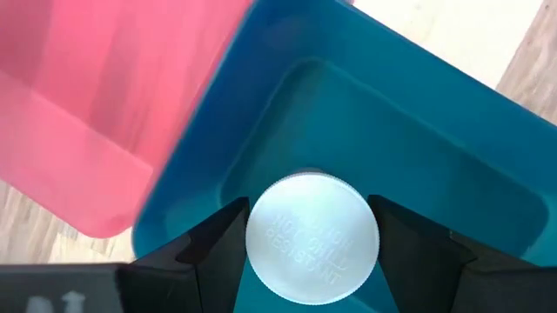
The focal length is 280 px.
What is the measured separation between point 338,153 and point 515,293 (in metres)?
0.120

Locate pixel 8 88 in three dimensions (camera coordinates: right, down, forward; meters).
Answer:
(-0.177, -0.046, 0.182)

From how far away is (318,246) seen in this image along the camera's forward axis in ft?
0.292

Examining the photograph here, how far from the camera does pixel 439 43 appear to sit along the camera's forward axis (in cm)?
14.6

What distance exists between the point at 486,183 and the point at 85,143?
24.2cm

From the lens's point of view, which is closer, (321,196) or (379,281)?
(321,196)

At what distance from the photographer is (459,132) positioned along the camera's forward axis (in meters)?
0.147

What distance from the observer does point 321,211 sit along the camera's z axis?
3.48 inches

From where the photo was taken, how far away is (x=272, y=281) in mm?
92

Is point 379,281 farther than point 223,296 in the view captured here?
Yes

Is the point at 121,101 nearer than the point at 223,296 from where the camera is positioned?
No

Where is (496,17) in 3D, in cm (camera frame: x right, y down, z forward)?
(10.9, -7.2, 14.1)

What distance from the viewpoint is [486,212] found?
154 mm

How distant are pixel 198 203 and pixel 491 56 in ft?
0.565

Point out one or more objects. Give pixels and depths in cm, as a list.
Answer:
- blue bin [418, 114]: 15.1 cm
- round white cap [313, 239]: 8.9 cm

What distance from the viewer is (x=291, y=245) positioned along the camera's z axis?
90 millimetres

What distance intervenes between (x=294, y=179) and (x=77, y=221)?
0.181 meters

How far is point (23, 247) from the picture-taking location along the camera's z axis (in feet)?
0.672
